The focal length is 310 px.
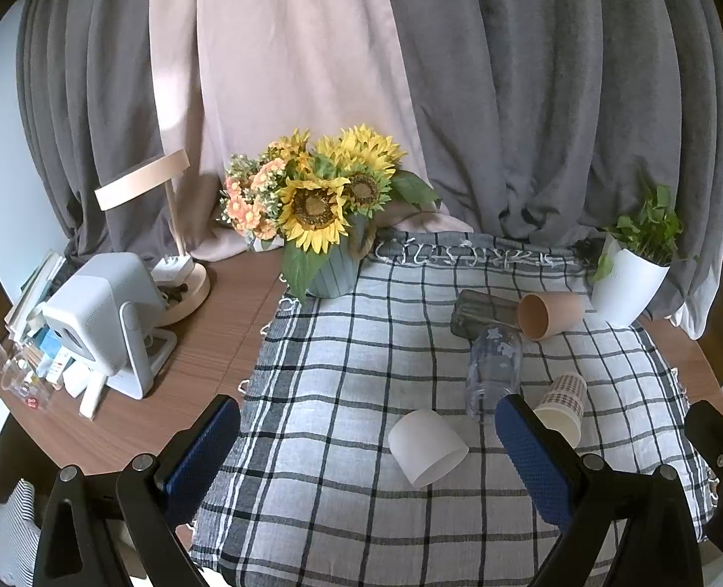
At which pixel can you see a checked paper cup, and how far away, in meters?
(562, 406), 0.267 meters

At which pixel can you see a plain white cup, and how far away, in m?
[425,447], 0.262 m

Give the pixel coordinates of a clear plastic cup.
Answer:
(493, 369)

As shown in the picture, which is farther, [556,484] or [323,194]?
[323,194]

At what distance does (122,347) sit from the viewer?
1.089 ft

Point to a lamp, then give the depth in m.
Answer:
[145, 179], 0.363 m

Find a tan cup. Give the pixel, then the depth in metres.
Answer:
(548,314), 0.390 metres

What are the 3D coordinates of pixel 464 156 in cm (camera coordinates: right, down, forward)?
(18.4, -24.9, 50.1)

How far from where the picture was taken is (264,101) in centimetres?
44.8

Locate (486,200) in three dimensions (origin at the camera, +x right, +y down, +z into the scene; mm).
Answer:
(239, -180, 544)

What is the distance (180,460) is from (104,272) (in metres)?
0.408

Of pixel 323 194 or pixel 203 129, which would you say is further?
pixel 203 129

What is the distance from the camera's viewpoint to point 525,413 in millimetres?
87

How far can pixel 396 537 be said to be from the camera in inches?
9.36

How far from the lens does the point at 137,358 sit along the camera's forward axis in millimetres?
350

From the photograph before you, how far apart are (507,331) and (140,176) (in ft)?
1.850

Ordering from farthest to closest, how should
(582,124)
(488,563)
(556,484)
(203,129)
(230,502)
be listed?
(203,129), (582,124), (230,502), (488,563), (556,484)

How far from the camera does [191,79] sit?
0.436 m

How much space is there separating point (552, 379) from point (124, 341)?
60.7cm

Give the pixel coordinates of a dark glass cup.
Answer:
(482, 314)

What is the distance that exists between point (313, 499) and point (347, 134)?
0.481 metres

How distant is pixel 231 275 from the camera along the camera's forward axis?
2.048ft

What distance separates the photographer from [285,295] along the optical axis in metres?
0.550
